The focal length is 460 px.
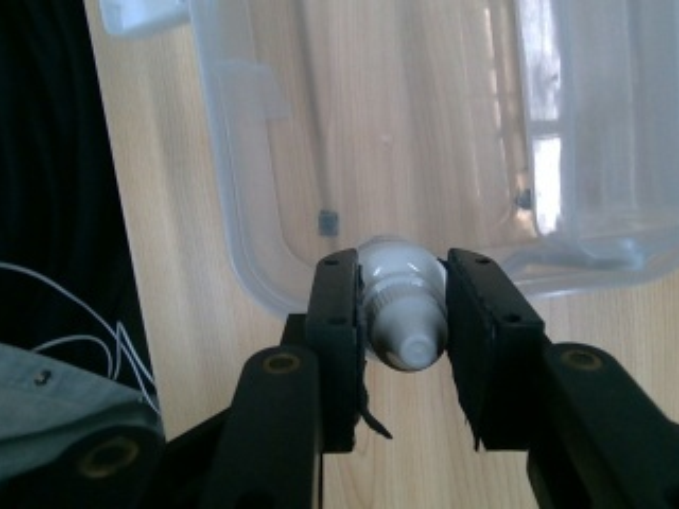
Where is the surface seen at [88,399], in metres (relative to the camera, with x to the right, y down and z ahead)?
(-0.194, 0.113, 0.366)

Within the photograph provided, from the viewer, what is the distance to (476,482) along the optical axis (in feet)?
0.968

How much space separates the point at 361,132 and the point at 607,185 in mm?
153

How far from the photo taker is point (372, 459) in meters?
0.292

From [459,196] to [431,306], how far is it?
0.626 ft

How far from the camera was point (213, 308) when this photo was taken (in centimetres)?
28.0

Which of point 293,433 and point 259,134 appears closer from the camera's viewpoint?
point 293,433

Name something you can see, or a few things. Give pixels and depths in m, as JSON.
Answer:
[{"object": "small white plastic bottle", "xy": [402, 304], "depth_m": 0.092}]

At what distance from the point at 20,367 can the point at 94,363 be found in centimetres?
4.7

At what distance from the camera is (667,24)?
259 mm

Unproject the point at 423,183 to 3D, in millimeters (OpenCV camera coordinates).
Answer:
(50, -42, 270)

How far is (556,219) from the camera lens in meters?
0.273

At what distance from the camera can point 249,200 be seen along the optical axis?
0.889 feet

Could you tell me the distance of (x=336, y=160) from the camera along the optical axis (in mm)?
268

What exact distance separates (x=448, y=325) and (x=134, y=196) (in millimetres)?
230

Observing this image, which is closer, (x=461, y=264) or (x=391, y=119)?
(x=461, y=264)

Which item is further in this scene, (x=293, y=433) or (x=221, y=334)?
(x=221, y=334)

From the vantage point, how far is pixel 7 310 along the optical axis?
284mm
